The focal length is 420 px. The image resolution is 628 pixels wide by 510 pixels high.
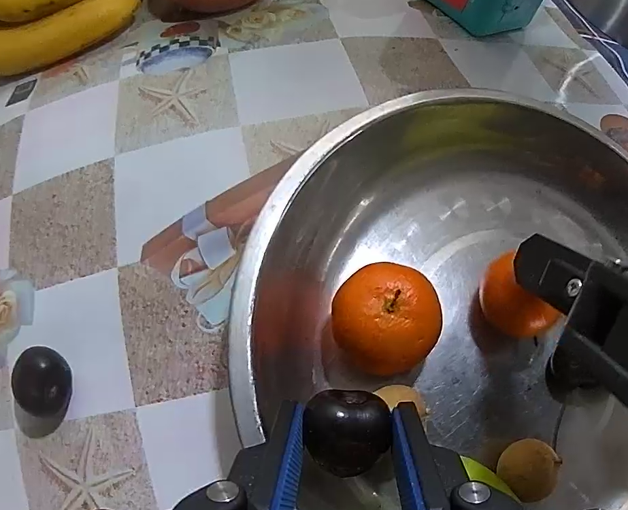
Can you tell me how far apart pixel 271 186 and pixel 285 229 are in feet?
0.154

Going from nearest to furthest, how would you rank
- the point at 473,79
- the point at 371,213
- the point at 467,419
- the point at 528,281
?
1. the point at 528,281
2. the point at 467,419
3. the point at 371,213
4. the point at 473,79

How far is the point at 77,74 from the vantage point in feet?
0.732

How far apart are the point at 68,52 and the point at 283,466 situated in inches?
11.25

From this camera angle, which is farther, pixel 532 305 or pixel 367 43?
pixel 367 43

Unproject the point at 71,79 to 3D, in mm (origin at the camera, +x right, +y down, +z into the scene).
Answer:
(-158, -118, 221)

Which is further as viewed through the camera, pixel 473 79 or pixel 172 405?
pixel 473 79

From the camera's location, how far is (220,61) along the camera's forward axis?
0.223m

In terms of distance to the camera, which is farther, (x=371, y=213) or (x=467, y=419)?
(x=371, y=213)

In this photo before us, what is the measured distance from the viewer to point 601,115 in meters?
0.226

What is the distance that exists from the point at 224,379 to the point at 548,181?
0.183 metres

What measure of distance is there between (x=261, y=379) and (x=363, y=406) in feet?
0.111

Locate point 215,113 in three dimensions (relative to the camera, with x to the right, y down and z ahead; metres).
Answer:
(-0.052, -0.074, 0.206)

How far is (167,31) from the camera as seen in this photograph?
0.241m

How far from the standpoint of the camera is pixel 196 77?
21.7 centimetres

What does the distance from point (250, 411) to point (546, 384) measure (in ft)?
0.413

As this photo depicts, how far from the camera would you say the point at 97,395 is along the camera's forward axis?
150 mm

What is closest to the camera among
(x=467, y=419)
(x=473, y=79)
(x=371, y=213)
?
(x=467, y=419)

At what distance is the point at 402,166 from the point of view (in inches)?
7.17

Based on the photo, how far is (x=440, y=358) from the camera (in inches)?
6.27

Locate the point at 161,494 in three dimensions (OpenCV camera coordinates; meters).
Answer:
(-0.061, 0.091, 0.135)

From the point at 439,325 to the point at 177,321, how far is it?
0.103m

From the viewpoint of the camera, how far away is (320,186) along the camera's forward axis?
159 mm
